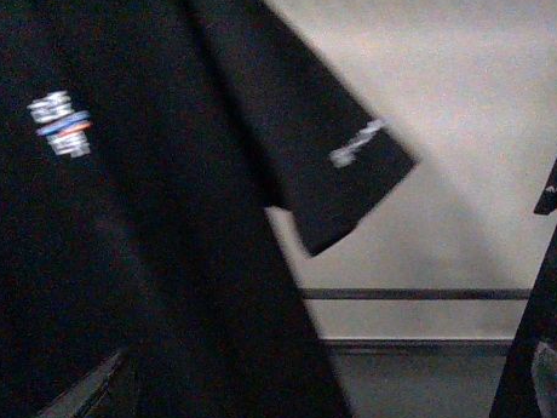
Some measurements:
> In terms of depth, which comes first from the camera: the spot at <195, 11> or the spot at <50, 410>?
spot at <50, 410>
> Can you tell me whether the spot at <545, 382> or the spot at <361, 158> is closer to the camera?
spot at <545, 382>
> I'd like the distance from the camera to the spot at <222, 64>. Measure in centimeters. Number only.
28.0
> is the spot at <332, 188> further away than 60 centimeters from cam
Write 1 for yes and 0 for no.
0
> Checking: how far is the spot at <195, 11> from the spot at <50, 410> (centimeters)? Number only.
24.6
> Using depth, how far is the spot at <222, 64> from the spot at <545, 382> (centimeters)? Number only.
23.6
